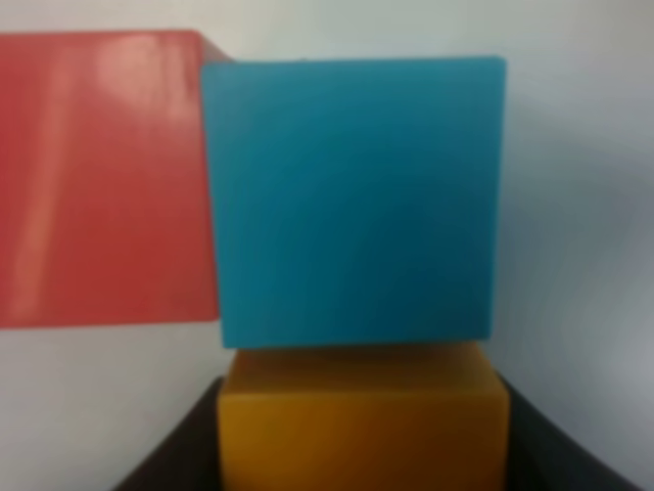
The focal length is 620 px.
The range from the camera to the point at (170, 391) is 13 cm.
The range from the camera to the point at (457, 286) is 9 cm.
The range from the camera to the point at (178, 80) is 8 cm.
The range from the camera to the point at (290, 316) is 9 cm.
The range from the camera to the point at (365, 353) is 10 cm.
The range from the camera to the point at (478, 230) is 9 cm.
